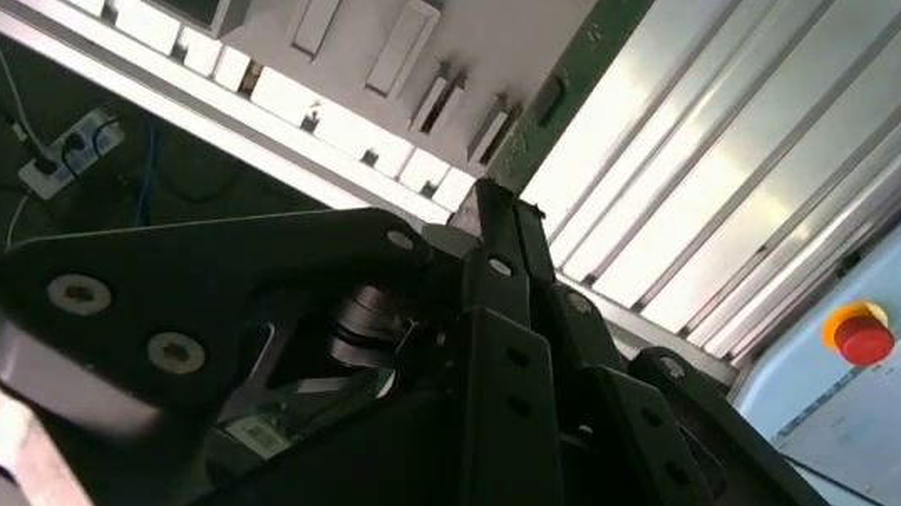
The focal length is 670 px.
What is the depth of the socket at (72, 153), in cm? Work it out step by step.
Real size: about 7.6 cm
Edges: (60, 138), (86, 170)
Apparent size = sqrt((86 - 60)^2 + (170 - 138)^2) = 41 px
Depth = focal length * real size / apparent size = 670 * 7.6 / 41 = 124.2 cm
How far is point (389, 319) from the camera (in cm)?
11.3
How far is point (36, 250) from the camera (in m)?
0.075
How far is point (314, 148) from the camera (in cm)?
39.2
